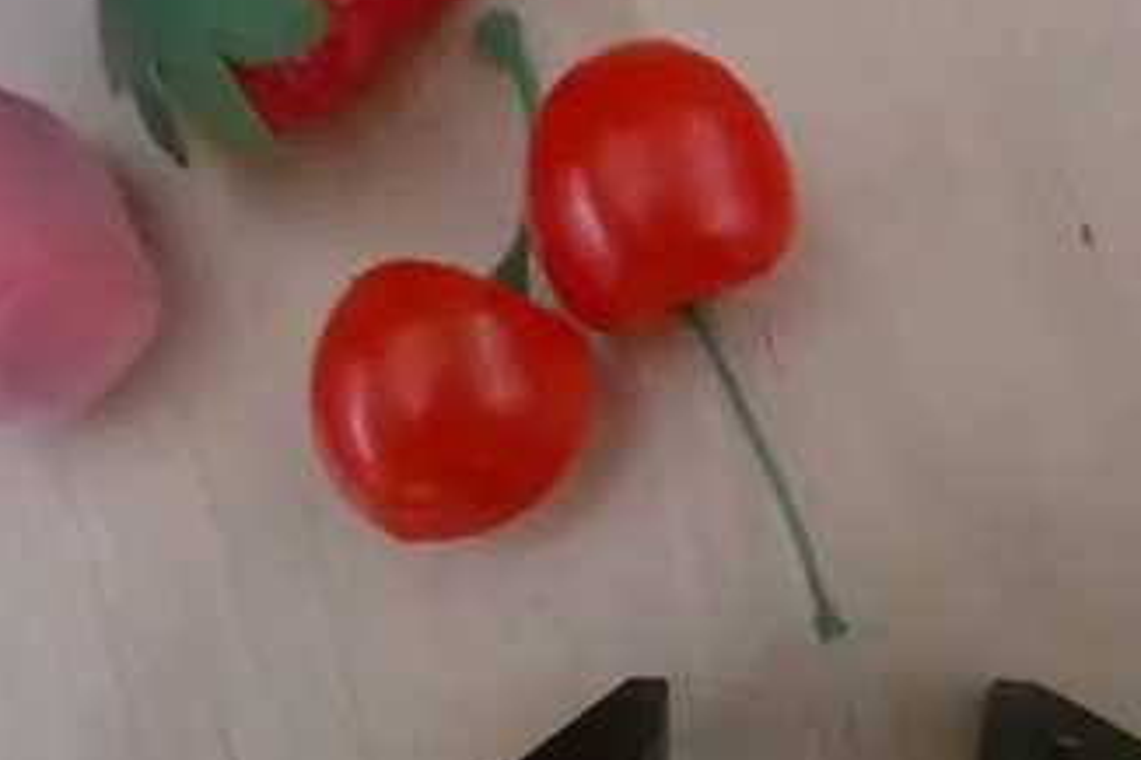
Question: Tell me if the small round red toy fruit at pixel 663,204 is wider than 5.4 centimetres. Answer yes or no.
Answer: no

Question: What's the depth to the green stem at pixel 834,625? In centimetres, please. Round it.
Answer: 11

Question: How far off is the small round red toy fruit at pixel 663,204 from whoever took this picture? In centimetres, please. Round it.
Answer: 9

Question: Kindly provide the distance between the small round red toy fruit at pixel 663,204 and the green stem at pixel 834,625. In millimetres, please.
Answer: 43

